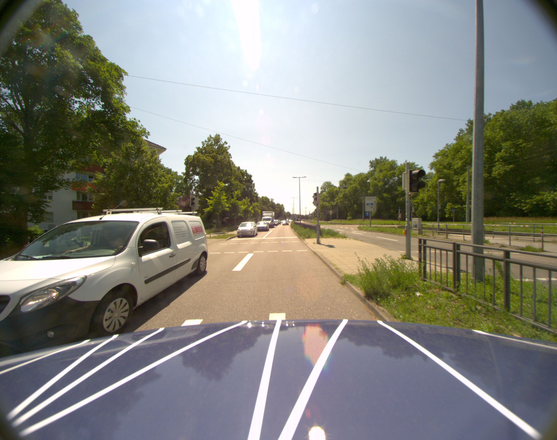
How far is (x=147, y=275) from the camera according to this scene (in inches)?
130

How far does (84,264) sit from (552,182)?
55561mm

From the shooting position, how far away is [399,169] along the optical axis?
232ft

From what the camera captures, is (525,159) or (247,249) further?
(525,159)

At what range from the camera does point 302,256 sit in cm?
866

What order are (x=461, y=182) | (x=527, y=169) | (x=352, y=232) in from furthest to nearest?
(x=461, y=182) > (x=527, y=169) > (x=352, y=232)

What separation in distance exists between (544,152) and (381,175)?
43.9m

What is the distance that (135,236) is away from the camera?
328 cm

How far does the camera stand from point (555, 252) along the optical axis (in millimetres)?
8781

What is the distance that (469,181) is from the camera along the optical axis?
35251mm

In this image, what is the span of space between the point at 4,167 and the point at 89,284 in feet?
35.6

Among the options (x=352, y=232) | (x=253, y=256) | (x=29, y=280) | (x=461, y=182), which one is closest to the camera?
(x=29, y=280)

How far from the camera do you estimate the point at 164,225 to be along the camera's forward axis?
4.23 meters

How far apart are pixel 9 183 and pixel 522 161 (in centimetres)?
6154

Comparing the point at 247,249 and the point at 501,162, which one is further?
the point at 501,162

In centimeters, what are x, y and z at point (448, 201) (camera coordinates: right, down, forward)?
(4135, -501, 4790)

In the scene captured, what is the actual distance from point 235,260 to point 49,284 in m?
6.11

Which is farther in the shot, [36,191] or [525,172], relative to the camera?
[525,172]

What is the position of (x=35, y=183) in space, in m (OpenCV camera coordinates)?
(-12.04, -1.89, 9.65)

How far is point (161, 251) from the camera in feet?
13.0

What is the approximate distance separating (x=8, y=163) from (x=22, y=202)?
195 centimetres

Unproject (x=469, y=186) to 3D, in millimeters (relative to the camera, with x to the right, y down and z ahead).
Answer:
(34177, -6453, 35211)

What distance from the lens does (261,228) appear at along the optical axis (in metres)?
27.1
